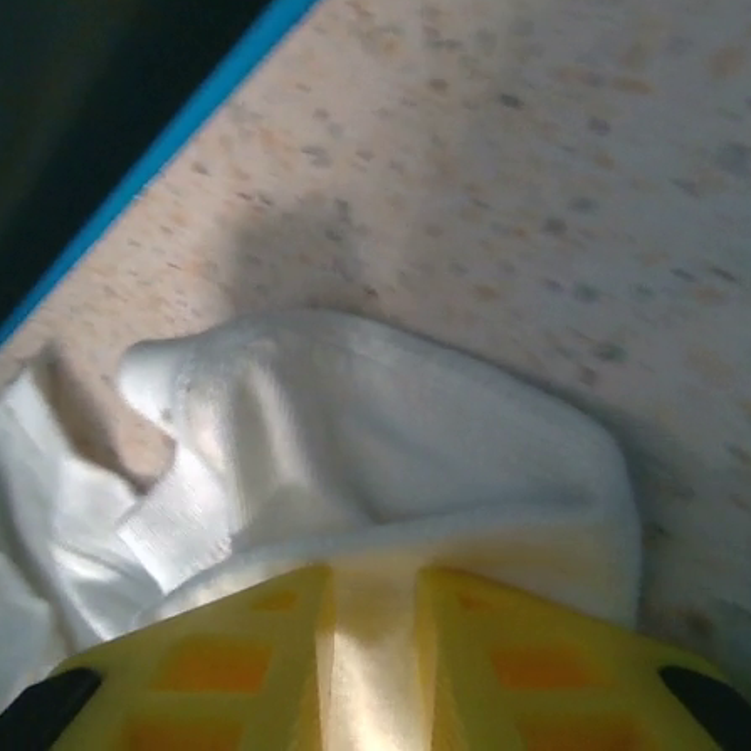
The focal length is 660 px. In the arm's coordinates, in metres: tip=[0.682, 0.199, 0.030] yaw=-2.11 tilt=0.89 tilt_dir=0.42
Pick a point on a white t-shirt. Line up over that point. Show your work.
White t-shirt: at (380, 432)
Spot straight below the gripper: (375, 598)
Error right in the picture ≈ 0.000 m
Error up in the picture ≈ 0.023 m
Picture right, in the arm's axes = (cos(yaw), sin(yaw)) = (cos(-2.11), sin(-2.11)) = (-0.513, -0.858)
Picture up, in the arm's axes = (-sin(yaw), cos(yaw)) = (0.858, -0.513)
Move = error right × picture right + error up × picture up = 0.000 × (-0.513, -0.858) + 0.023 × (0.858, -0.513) = (0.020, -0.012) m
New position = tip + move = (0.682, 0.199) + (0.020, -0.012) = (0.702, 0.187) m
Length of the move = √(0.020² + (-0.012)²) = 0.023 m
Already lined up (within 0.02 m)? 0.023 ≥ 0.02, so no
